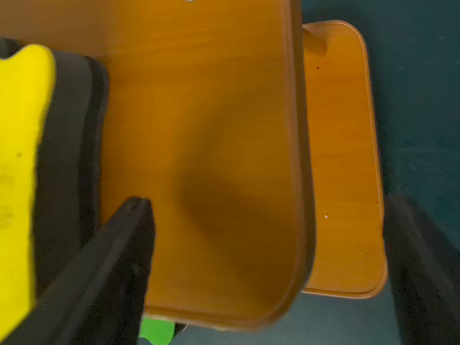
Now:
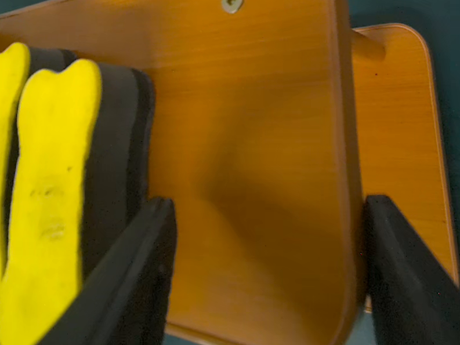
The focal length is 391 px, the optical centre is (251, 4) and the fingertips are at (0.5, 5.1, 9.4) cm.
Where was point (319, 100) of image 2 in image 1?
[277, 83]
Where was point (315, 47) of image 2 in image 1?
[273, 32]
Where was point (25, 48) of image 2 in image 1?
out of view
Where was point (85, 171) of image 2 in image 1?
[37, 157]
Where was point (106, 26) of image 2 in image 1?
[54, 14]
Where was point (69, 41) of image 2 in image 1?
[12, 29]
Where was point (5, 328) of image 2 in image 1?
out of view
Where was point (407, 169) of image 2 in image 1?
[346, 155]
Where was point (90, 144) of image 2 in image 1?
[43, 129]
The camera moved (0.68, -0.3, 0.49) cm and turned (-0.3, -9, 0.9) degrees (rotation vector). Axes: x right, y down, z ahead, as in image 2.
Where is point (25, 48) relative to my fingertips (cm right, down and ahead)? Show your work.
In image 1: out of view, so can't triangulate
Depth by eye: about 13.0 cm
Right of the camera = (x - centre x) * depth / focal length = (25 - 251) * 13.0 / 391 = -7.5 cm
Down from the camera = (y - centre y) * depth / focal length = (48 - 4) * 13.0 / 391 = 1.5 cm
From the fingertips = (right, down, depth) - fingertips = (-7.5, 1.5, 13.0) - (0.5, 5.1, 9.4) = (-8.0, -3.6, 3.6) cm
Between the fingers? no
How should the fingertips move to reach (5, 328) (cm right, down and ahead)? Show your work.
In image 1: out of view, so can't triangulate
Depth by eye: about 10.1 cm
Right of the camera: about -6.4 cm
Down from the camera: about 7.8 cm
From the fingertips = (right, down, depth) - fingertips = (-6.4, 7.8, 10.1) - (0.5, 5.1, 9.4) = (-6.9, 2.7, 0.7) cm
Between the fingers? no
